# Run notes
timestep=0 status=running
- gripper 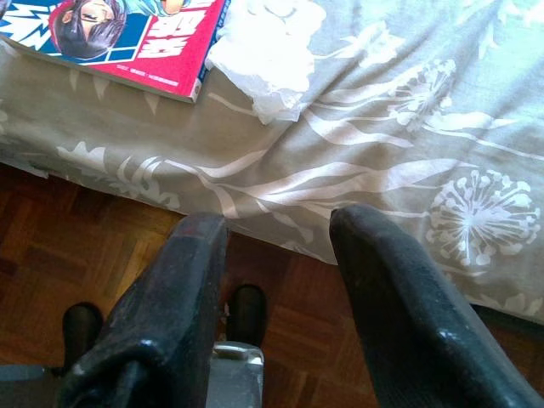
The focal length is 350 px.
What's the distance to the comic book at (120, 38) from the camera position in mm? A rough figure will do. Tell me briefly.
It's about 259 mm away.
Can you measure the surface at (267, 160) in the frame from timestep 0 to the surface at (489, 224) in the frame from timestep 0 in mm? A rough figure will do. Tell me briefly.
Just about 199 mm.
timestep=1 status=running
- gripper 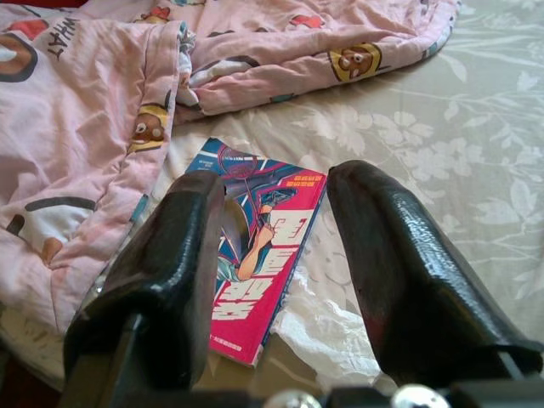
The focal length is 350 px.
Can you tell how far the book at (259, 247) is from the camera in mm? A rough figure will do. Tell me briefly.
Roughly 320 mm from the viewpoint.
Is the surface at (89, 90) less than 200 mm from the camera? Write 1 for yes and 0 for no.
0
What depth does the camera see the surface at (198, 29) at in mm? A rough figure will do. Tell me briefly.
598 mm, roughly.
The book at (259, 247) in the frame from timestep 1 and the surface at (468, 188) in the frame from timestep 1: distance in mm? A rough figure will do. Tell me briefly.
Roughly 236 mm in a straight line.
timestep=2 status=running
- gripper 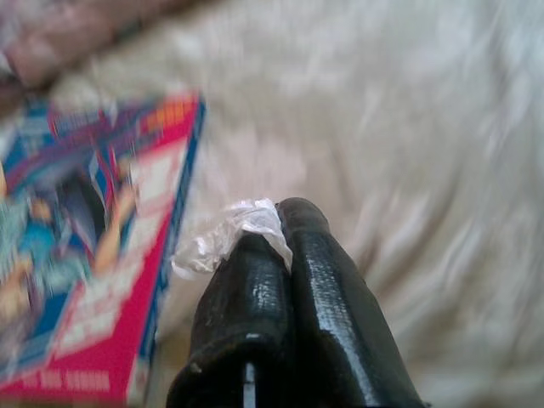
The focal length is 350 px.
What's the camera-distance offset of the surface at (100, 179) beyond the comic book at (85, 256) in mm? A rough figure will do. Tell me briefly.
Around 31 mm, I think.
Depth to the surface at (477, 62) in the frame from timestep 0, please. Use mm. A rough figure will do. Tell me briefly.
Roughly 268 mm from the viewpoint.
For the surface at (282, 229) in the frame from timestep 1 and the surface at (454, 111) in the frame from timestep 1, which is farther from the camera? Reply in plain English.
The surface at (454, 111) in the frame from timestep 1, I'd say.
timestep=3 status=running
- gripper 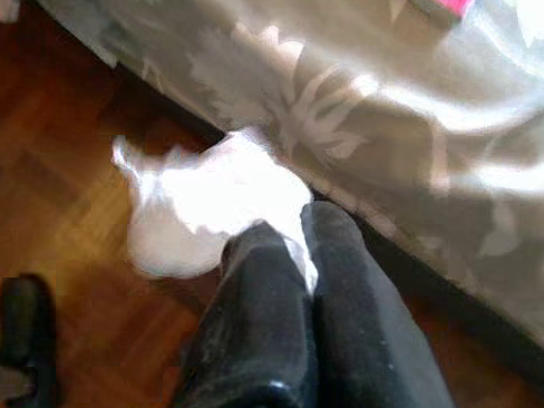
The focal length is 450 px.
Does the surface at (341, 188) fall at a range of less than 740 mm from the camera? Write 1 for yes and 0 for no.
1
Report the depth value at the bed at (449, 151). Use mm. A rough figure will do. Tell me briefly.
Around 284 mm.
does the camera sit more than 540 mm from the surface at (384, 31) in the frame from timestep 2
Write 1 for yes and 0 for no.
0
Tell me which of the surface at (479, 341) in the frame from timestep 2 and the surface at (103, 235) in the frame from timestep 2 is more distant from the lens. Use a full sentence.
It would be the surface at (103, 235) in the frame from timestep 2.
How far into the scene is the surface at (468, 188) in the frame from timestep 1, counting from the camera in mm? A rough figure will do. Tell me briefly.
That's 366 mm.
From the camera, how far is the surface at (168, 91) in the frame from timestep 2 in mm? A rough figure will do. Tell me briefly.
It's about 284 mm away.
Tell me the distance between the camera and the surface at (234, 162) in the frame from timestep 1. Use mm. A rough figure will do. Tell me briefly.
390 mm or so.
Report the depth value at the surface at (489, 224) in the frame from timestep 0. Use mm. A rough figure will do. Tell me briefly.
290 mm, roughly.
